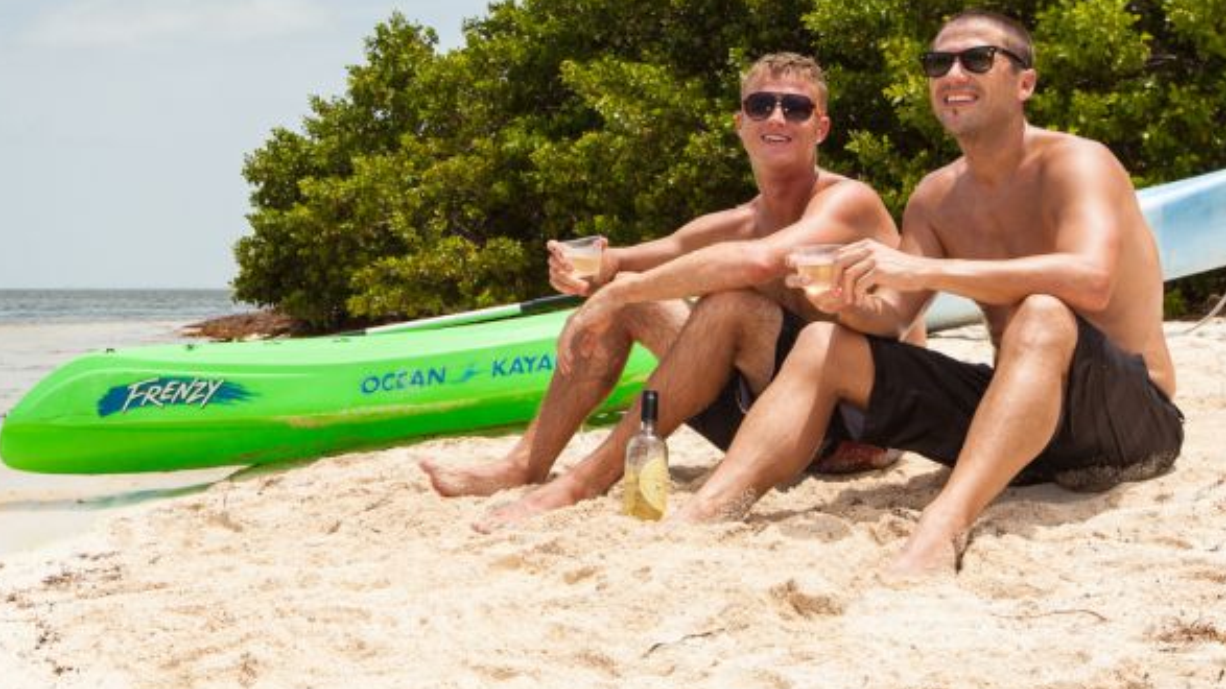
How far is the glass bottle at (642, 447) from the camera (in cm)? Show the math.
Edge pixels: (650, 388), (643, 521)
True size ≈ 33.7 cm
Size in the image = √((650 - 643)² + (521 - 388)²) = 133 px
Focal length ≈ 1490 px
Depth = focal length · true size / size in the image = 1490 · 33.7 / 133 = 377.5 cm
